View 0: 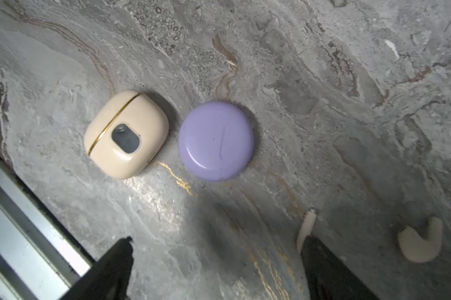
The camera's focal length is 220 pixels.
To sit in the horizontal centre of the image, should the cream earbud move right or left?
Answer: left
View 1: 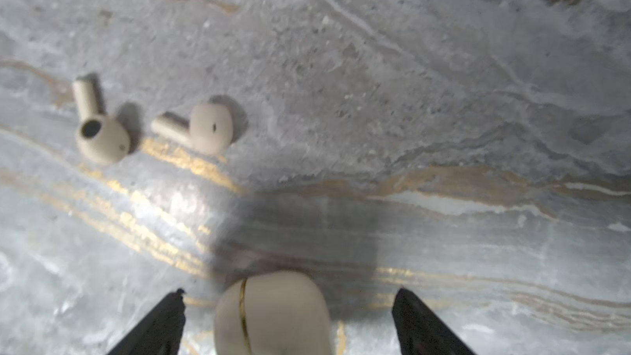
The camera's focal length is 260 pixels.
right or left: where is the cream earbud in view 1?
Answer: left
